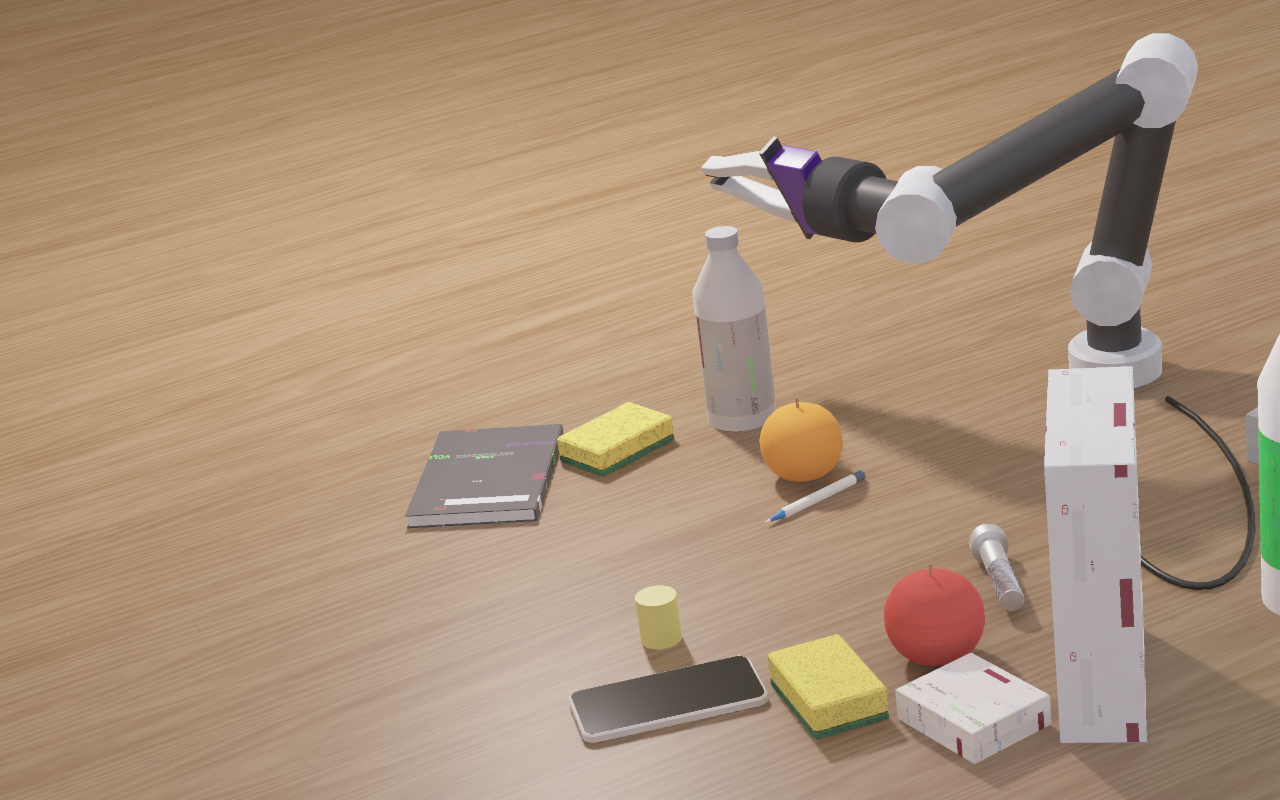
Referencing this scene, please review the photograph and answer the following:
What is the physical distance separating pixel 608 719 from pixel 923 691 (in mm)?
241

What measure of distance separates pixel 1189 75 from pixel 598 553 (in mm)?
671

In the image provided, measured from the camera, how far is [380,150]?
327.1 centimetres

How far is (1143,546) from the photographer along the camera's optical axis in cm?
207.0

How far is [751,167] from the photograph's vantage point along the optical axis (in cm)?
233.3

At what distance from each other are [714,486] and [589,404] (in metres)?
0.240

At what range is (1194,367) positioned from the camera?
7.783ft

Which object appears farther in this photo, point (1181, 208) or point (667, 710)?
point (1181, 208)

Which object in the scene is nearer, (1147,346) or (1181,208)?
(1147,346)

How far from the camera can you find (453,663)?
6.661 feet

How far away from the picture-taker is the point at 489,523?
88.61 inches

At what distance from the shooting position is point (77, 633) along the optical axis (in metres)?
2.155

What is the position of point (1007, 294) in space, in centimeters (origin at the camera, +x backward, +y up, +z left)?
(-258.6, 10.9, -37.9)

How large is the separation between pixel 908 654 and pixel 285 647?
20.82 inches

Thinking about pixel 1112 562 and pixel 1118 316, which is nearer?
pixel 1112 562

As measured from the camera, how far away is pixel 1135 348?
2.343 meters

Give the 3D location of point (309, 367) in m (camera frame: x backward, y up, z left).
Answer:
(-2.632, 0.034, 0.347)
